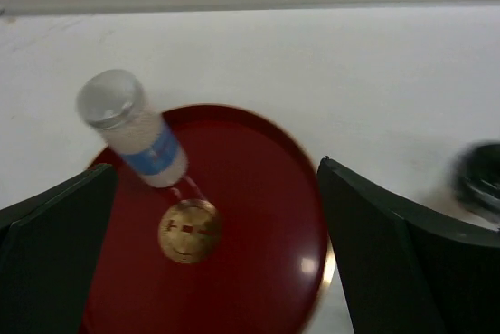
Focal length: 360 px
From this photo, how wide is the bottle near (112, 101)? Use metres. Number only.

0.053

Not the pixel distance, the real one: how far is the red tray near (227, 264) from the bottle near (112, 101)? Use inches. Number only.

7.8

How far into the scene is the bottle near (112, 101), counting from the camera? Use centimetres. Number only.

31.4

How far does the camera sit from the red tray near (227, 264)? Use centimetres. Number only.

36.2

